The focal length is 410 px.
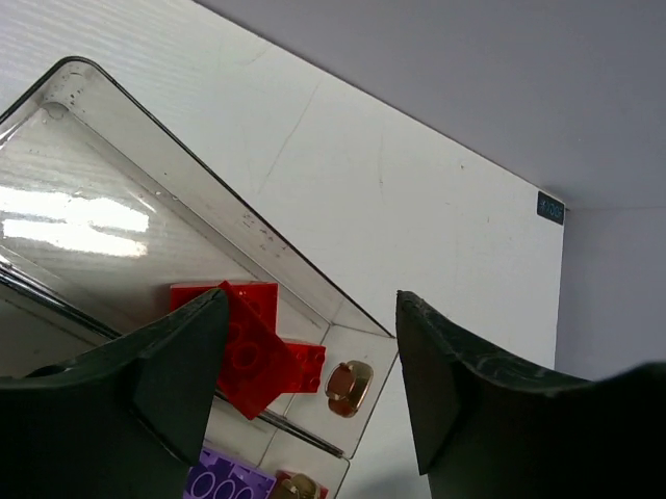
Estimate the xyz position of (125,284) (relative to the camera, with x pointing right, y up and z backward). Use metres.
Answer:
(-0.104, -0.016, -0.211)

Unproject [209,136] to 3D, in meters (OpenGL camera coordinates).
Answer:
(-0.068, 0.069, -0.240)

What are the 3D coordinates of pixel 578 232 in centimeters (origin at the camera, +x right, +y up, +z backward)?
(42.5, 3.5, -68.0)

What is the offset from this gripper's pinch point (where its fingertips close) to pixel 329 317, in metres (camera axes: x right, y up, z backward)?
(0.008, -0.030, -0.148)

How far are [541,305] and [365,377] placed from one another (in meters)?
0.44

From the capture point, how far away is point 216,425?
25.0 centimetres

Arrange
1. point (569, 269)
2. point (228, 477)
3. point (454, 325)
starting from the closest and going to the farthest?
point (454, 325), point (228, 477), point (569, 269)

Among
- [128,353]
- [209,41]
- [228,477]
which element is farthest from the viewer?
[209,41]

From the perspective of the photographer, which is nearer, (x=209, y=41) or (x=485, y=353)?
(x=485, y=353)

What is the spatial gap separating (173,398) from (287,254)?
12.6 centimetres

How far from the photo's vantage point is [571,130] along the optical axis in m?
0.37

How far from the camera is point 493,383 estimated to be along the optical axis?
65 millimetres

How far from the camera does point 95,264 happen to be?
0.20 m

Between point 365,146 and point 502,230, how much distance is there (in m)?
0.26

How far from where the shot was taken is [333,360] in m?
0.29

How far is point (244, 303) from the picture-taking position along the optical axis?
17.2 centimetres

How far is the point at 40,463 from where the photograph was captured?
5.7 centimetres

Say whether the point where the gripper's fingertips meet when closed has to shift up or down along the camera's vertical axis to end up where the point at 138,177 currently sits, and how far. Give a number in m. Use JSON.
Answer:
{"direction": "up", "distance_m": 0.057}

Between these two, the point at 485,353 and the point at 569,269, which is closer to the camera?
the point at 485,353

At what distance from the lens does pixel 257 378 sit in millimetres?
169

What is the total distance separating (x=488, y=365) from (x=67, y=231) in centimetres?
19.5

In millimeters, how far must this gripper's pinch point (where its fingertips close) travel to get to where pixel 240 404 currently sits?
57

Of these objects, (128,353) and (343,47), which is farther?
(343,47)

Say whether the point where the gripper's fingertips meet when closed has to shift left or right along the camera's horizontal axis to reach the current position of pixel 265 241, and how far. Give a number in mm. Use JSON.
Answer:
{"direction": "left", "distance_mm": 26}

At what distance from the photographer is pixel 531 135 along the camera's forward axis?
39.1cm

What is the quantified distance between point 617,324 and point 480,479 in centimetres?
70.3
